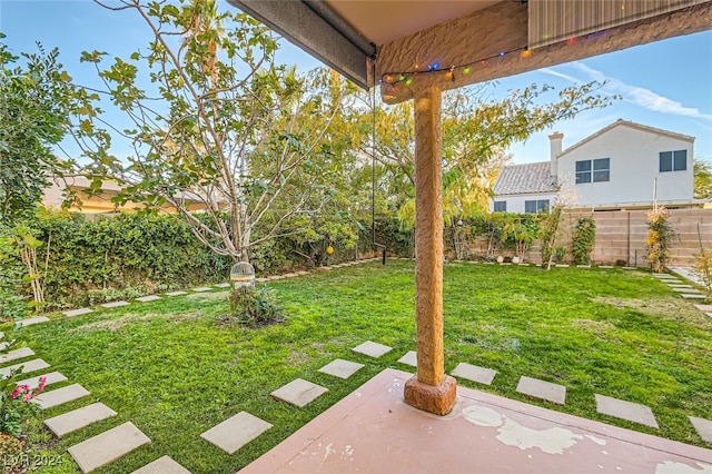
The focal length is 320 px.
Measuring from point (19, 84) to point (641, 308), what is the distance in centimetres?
675

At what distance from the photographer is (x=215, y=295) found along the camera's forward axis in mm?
5383

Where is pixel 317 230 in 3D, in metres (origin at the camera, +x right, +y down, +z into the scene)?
(-0.92, -0.15, 7.54)

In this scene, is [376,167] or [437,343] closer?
[437,343]

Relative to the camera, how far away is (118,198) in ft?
9.05

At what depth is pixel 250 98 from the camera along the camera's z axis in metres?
3.40

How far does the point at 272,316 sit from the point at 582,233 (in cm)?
812

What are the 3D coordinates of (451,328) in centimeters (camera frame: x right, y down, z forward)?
(110, 106, 364)

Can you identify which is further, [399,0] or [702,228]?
[702,228]

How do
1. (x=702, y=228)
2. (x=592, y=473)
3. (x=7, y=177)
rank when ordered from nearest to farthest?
(x=592, y=473)
(x=7, y=177)
(x=702, y=228)

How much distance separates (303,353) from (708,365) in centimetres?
351

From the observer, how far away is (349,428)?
182 centimetres

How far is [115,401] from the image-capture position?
221 cm

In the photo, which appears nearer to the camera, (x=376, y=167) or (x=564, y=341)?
(x=564, y=341)

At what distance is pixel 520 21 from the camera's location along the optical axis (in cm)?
158

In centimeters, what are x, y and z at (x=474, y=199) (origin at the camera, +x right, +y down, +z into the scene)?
(295, -93, 786)

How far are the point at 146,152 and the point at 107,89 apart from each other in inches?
25.1

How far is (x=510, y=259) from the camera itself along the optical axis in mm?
9039

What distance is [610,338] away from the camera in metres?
3.28

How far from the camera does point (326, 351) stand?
3061mm

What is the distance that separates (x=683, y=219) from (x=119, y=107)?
10705 mm

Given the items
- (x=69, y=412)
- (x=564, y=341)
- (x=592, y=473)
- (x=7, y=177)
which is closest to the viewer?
(x=592, y=473)

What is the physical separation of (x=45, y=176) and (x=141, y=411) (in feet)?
5.65
